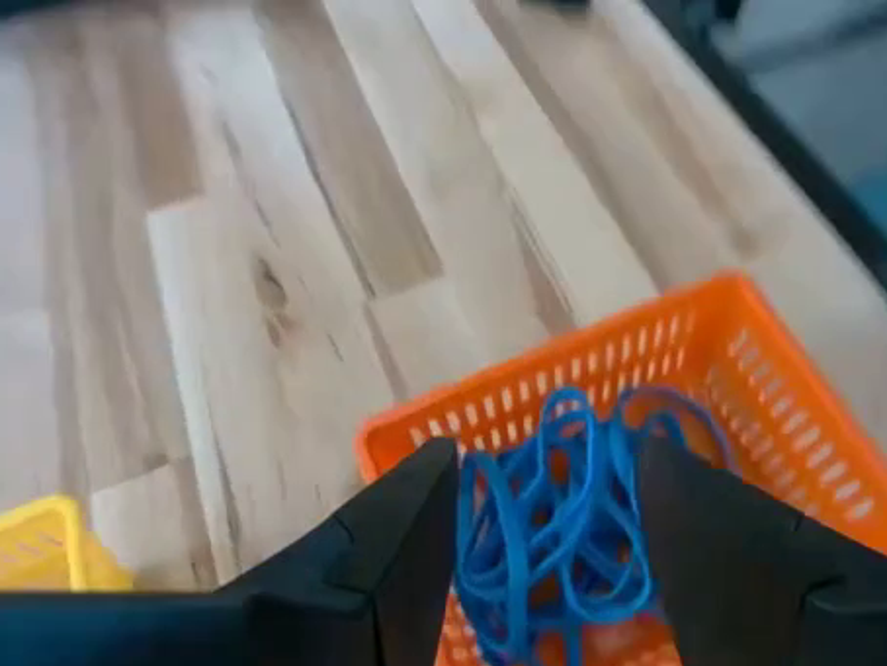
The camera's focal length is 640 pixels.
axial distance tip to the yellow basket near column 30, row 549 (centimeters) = 7.9
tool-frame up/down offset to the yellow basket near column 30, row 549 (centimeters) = down: 7.8
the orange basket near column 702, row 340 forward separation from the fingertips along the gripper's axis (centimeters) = 14.1
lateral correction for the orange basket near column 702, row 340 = right
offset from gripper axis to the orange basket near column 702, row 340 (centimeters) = right: 7.1 and down: 2.4
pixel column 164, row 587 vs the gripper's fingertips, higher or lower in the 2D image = lower
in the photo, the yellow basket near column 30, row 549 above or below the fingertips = below
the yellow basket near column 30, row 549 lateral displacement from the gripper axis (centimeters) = left: 16.8
